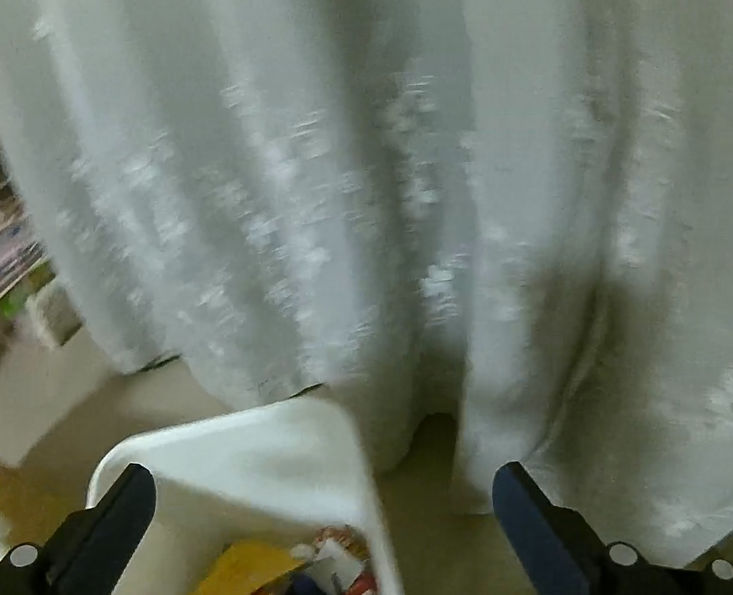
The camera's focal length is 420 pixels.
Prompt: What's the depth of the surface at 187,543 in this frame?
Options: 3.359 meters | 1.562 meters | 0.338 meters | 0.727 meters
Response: 0.338 meters

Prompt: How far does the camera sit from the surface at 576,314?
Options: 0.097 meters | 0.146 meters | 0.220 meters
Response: 0.220 meters

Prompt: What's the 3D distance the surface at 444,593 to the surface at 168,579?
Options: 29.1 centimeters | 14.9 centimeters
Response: 29.1 centimeters

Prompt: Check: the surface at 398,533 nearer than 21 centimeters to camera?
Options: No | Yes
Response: No

